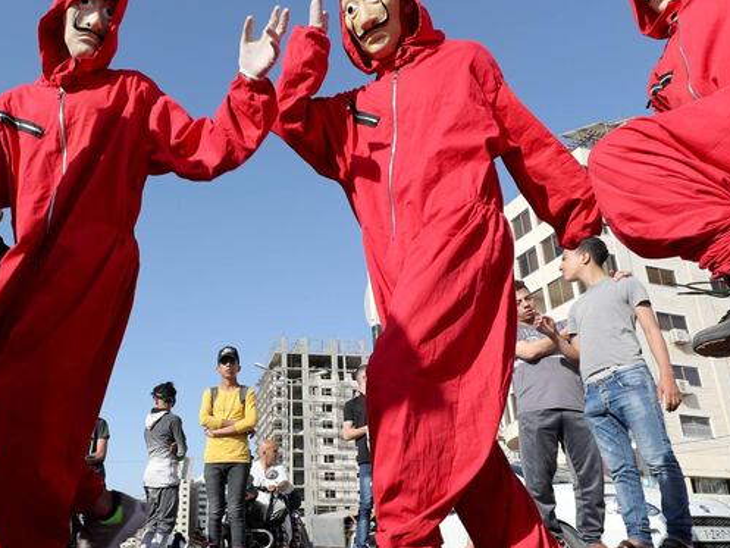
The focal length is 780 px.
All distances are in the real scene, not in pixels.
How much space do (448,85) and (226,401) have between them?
551 centimetres

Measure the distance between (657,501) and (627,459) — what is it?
4.26 meters

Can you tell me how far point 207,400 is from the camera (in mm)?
7689

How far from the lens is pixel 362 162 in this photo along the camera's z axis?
8.93ft

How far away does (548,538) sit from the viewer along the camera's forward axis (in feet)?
7.69

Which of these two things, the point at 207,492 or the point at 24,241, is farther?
the point at 207,492

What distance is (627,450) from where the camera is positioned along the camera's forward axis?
4889 mm

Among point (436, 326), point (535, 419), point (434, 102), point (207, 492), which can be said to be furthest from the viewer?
point (207, 492)

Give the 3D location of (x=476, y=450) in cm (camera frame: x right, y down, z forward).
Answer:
(31, 49, 220)

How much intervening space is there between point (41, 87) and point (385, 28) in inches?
51.2

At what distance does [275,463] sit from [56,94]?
25.8 ft

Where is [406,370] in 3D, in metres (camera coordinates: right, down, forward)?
(0.11, 0.28, 2.22)

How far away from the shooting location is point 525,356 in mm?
5214

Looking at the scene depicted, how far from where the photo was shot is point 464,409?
7.35 feet

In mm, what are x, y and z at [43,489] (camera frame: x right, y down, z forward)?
(-956, 642, 2254)

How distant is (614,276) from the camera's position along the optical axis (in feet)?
17.4

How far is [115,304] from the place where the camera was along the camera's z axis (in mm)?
2491

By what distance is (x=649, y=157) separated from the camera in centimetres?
211

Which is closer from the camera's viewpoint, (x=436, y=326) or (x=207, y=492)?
(x=436, y=326)

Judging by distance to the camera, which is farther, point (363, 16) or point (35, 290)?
point (363, 16)

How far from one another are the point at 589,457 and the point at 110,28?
3.87 meters

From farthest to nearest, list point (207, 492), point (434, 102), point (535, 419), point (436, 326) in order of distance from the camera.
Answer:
point (207, 492)
point (535, 419)
point (434, 102)
point (436, 326)

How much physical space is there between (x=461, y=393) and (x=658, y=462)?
9.40 feet
